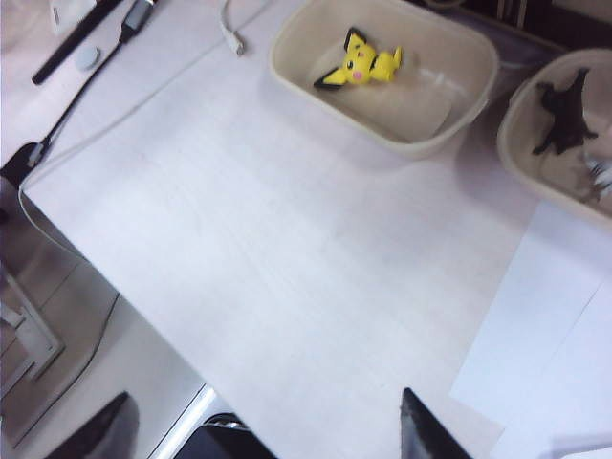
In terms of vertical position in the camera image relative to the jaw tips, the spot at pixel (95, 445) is further down.
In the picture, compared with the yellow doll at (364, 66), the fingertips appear lower.
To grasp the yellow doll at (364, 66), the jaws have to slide right.
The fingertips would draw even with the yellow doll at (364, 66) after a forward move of 333 mm.
